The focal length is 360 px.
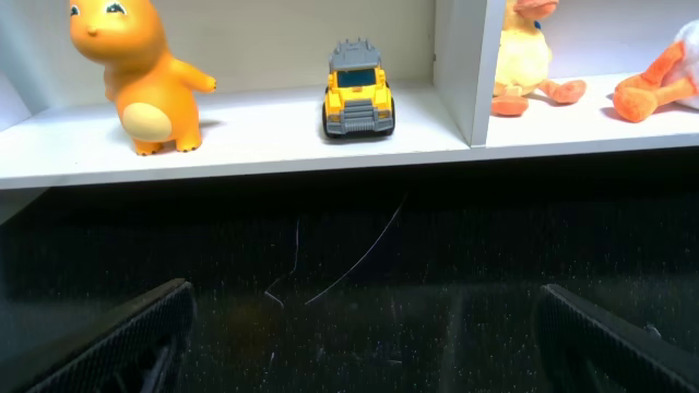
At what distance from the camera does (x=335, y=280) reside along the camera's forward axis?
31.1cm

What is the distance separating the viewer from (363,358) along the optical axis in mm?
247

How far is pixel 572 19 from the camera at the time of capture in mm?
377

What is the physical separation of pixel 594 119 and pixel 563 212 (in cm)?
10.6

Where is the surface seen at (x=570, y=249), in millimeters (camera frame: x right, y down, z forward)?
(208, 47, 319)

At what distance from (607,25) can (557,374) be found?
44.2 cm

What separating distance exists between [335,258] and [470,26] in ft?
0.742

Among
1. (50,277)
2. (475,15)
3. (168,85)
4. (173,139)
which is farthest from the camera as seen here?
(50,277)

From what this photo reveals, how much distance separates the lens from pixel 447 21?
0.346 m

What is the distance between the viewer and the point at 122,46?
257mm

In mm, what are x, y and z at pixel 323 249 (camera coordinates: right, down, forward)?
(-17, 51, 347)

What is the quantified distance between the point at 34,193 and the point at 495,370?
601 millimetres

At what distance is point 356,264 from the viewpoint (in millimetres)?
326

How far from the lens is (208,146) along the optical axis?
33.5 centimetres

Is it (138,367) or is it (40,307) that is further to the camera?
(40,307)

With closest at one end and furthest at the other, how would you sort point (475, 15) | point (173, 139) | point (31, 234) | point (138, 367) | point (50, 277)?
point (138, 367) < point (475, 15) < point (173, 139) < point (50, 277) < point (31, 234)

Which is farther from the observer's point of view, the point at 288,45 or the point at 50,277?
the point at 288,45

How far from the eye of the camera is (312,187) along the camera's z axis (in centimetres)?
44.7

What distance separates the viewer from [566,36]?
38.6cm

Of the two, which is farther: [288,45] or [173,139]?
[288,45]

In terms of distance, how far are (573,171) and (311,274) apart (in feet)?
1.127

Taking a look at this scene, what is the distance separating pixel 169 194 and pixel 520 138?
415 millimetres

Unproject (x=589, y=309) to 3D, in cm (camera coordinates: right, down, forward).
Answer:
(5.6, 2.5, 7.9)
